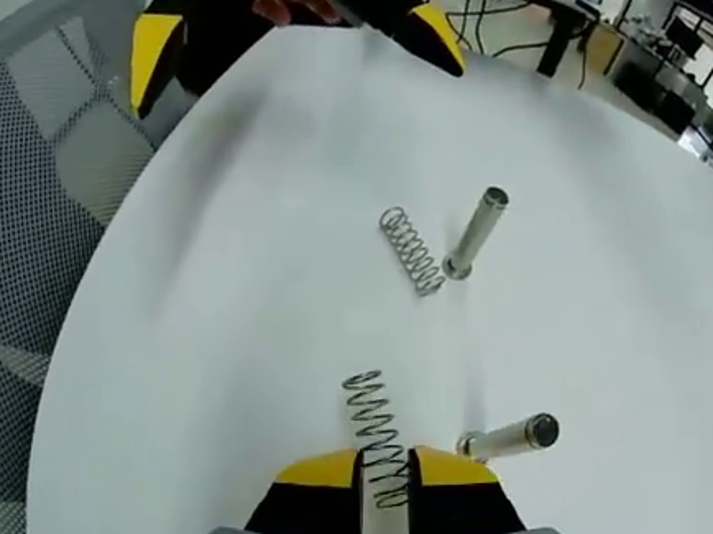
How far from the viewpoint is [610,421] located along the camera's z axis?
14.1cm

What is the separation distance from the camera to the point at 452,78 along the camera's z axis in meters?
0.35

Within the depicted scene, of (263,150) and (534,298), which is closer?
(534,298)

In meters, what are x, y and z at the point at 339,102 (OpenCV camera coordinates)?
(-0.016, -0.145, 0.284)

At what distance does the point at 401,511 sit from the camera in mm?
115

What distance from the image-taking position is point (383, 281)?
17.9cm

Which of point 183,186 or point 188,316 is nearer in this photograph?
point 188,316

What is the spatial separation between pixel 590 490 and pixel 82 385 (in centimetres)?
26.2

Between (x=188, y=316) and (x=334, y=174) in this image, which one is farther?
(x=334, y=174)

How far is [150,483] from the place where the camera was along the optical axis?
0.11 m

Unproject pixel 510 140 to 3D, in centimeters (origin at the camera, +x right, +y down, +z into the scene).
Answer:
(13.8, -11.9, 28.4)

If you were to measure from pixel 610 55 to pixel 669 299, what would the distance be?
16.748ft

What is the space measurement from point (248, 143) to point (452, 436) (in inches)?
9.05

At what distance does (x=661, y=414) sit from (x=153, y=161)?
0.40 metres

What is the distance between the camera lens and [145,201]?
19.9cm

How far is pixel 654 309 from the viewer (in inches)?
7.50

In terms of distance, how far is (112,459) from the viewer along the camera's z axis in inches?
4.35

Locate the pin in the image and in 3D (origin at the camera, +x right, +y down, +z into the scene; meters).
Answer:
(506, 439), at (0.051, 0.058, 0.100)
